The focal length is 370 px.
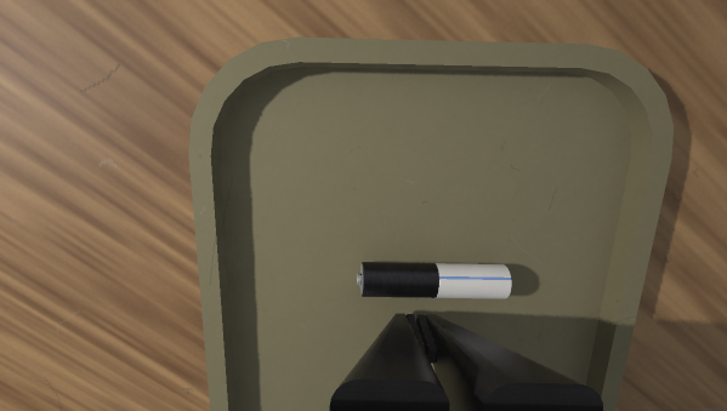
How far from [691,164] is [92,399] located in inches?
8.31

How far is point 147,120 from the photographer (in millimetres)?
106

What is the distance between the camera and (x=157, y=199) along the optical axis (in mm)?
110

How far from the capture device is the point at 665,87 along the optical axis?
117mm

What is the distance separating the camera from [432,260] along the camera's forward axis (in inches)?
4.65

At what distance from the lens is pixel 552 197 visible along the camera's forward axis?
0.12 meters

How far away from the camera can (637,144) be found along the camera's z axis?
0.11 metres

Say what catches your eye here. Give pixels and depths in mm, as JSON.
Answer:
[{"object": "tray", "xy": [420, 189], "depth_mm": 114}, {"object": "battery", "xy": [435, 280], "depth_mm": 109}]

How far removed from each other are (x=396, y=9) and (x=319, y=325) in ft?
0.32

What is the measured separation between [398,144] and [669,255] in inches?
3.87

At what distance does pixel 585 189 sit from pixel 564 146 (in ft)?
0.05

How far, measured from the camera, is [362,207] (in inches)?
4.45

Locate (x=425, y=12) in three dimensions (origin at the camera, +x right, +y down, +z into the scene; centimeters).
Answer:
(1.7, -5.3, 10.7)

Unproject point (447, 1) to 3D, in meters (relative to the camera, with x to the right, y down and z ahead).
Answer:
(0.022, -0.056, 0.107)

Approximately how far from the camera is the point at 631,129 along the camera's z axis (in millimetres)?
115
